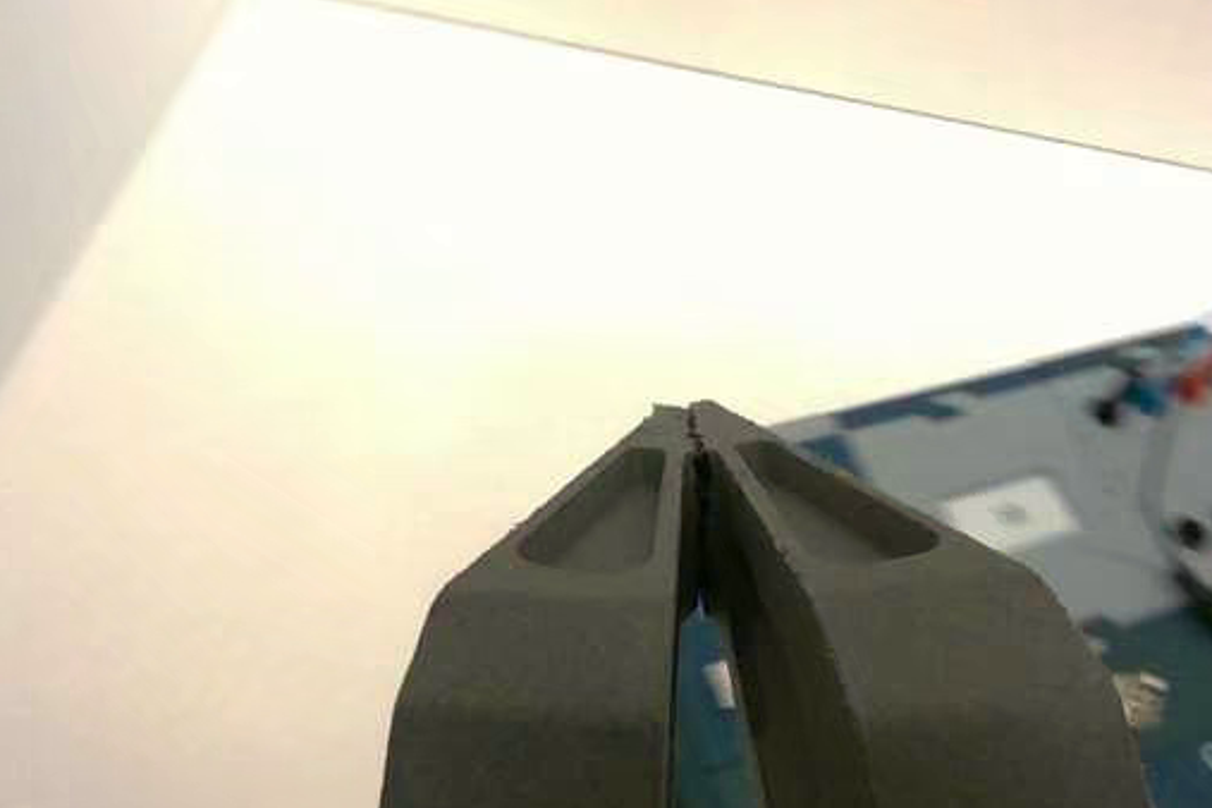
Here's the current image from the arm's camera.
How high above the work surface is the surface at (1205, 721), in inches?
Its height is 3.4 inches.
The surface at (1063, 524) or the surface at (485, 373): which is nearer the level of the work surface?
The surface at (485, 373) is lower.
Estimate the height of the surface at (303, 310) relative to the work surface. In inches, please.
Its height is 0.0 inches.
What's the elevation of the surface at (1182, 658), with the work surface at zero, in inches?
Its height is 3.3 inches.
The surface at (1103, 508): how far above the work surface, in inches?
Its height is 3.3 inches.
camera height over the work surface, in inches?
It's 16.5 inches up.
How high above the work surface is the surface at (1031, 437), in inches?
It's 3.3 inches up.
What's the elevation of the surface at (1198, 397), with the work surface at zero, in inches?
Its height is 3.4 inches.
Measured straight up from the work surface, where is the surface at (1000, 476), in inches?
Its height is 3.3 inches.
